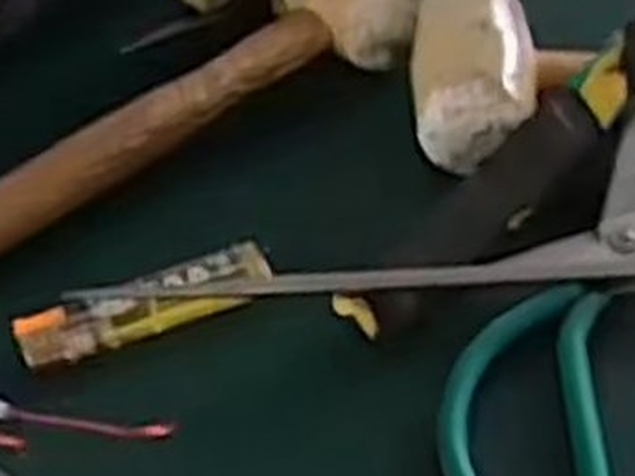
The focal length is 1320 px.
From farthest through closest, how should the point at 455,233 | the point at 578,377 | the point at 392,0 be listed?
the point at 392,0 > the point at 455,233 > the point at 578,377

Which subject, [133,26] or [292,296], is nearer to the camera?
[292,296]

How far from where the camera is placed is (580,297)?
0.429 m

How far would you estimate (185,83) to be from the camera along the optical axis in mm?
502

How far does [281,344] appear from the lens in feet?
1.426

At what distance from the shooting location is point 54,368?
0.436 m

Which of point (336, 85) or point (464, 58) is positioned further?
point (336, 85)

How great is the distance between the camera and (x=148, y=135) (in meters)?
0.491

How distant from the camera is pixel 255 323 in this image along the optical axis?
0.440 m

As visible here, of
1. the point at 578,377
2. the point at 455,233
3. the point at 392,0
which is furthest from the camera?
the point at 392,0

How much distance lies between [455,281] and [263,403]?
0.075 metres

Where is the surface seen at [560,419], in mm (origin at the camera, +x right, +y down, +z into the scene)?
(75, 56, 402)

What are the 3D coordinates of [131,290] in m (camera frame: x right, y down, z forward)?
(-0.062, 0.018, 0.449)

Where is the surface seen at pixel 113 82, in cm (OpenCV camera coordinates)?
(-8.3, -6.3, 54.9)

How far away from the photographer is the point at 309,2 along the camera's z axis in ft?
1.728

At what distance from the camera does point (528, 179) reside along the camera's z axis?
1.520 feet

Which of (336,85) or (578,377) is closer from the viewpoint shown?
(578,377)

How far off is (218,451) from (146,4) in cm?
20.6

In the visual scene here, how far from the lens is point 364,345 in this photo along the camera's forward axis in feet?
1.410

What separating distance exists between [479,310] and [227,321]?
0.084 m

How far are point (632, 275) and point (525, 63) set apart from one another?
0.335 ft

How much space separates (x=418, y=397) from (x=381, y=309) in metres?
0.035

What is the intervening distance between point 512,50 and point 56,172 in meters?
0.173
